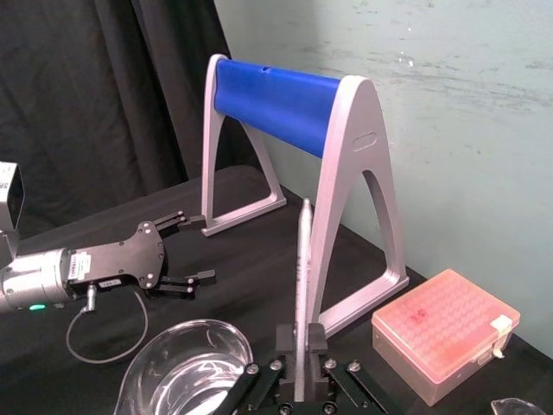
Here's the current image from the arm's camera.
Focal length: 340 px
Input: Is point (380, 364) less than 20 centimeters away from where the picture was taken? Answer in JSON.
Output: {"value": false}
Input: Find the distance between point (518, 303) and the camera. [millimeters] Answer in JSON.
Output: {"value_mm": 633}
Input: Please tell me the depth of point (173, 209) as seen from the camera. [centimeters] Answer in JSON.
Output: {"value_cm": 67.9}
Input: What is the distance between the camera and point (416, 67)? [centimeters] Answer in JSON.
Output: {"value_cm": 63.3}
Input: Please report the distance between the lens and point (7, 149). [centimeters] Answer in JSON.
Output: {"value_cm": 105.8}
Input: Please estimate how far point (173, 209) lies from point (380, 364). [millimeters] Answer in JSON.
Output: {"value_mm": 484}
